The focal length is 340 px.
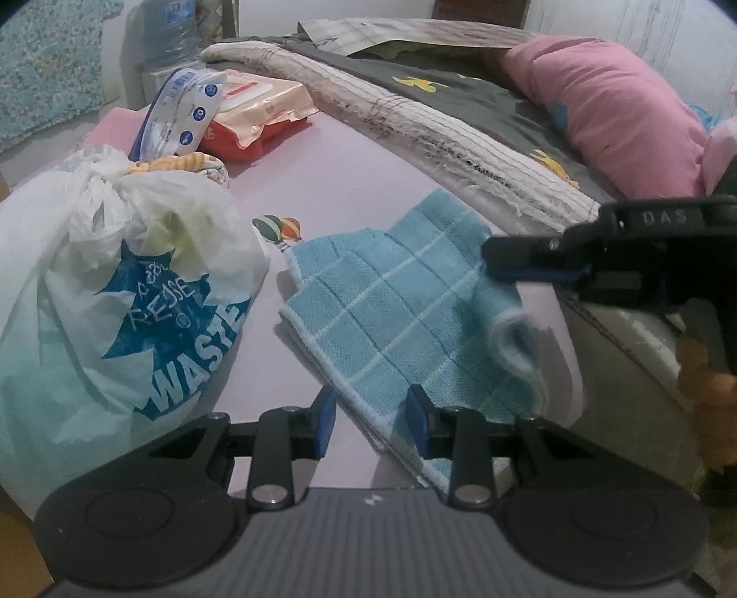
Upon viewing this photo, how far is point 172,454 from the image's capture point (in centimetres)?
7.3

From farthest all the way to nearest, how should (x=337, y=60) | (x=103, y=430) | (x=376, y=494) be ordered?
(x=337, y=60)
(x=103, y=430)
(x=376, y=494)

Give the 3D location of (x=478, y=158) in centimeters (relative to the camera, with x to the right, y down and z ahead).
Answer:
(9.8, -14.3, 28.5)

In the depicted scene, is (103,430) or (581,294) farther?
(581,294)

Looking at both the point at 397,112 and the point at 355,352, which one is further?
the point at 397,112

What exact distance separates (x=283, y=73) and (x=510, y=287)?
41.4 cm

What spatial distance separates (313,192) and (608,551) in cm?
28.9

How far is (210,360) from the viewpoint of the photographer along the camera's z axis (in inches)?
5.64

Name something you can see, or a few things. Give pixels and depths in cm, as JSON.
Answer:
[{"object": "pink pillow", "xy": [613, 106], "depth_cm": 28.1}, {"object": "beige blanket", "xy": [415, 120], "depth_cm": 30.8}, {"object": "blue-and-white packet", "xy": [184, 115], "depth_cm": 23.9}, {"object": "folded blue checked cloth", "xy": [396, 304], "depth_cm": 18.0}, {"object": "lilac bed sheet", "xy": [359, 175], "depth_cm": 28.8}, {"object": "grey printed sheet", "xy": [461, 88], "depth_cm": 44.0}]

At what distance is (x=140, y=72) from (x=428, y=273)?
1788 millimetres

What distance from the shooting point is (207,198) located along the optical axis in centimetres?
16.4

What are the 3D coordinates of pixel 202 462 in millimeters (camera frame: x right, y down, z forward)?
(-38, 34, 66)

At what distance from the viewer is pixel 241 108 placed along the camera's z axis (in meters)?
0.27

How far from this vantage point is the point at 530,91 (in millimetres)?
448

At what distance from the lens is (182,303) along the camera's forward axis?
0.14 metres

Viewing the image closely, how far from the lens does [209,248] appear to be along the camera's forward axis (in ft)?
0.53

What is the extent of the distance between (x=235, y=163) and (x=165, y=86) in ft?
0.38

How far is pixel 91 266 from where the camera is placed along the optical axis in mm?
102
